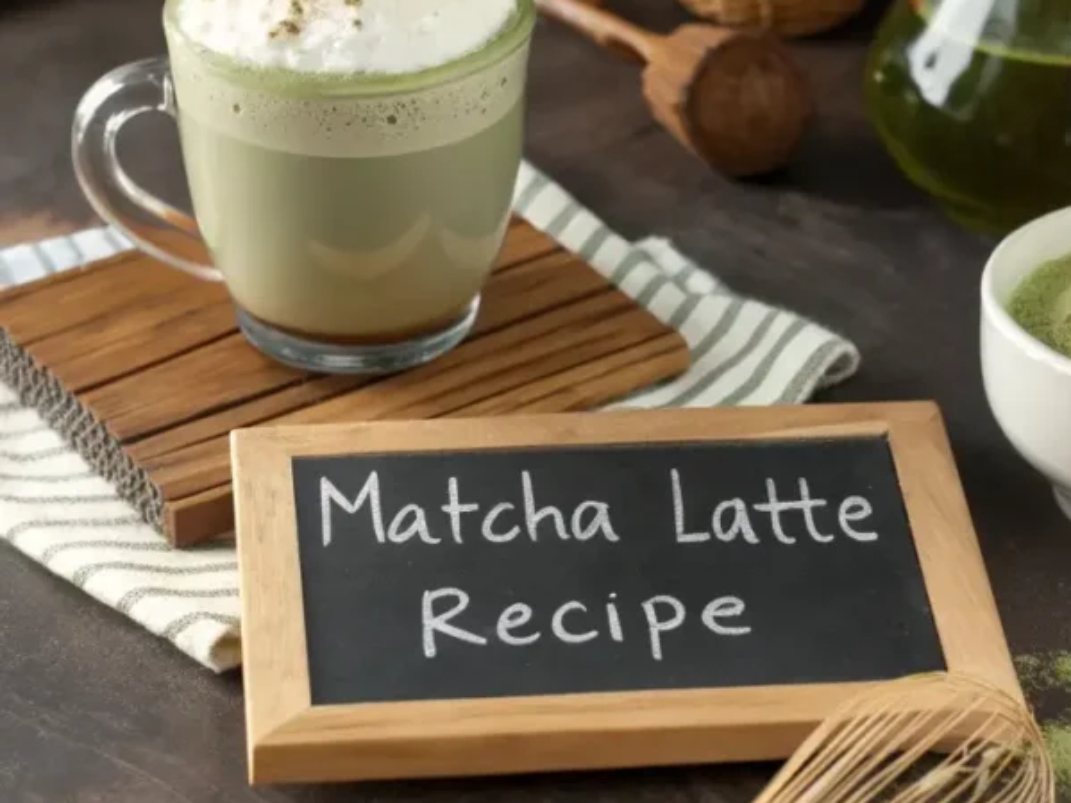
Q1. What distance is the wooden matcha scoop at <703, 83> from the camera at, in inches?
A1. 43.0in

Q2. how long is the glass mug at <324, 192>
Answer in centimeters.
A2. 11.4cm

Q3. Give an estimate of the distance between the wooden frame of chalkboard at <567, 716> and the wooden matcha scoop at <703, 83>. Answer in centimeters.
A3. 26.9cm

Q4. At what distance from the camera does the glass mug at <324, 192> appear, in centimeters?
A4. 95.2cm

